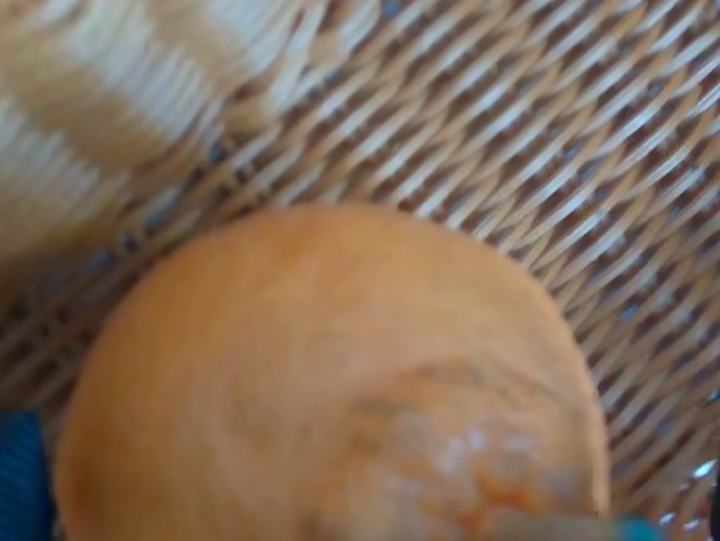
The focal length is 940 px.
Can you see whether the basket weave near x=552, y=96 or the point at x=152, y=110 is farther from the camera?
basket weave near x=552, y=96
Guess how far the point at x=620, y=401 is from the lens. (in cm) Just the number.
19.2
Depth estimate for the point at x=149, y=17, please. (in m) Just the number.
0.128
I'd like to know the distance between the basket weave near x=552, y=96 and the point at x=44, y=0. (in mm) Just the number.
106
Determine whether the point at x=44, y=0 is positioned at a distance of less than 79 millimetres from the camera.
Nope
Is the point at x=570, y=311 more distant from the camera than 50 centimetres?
Nope
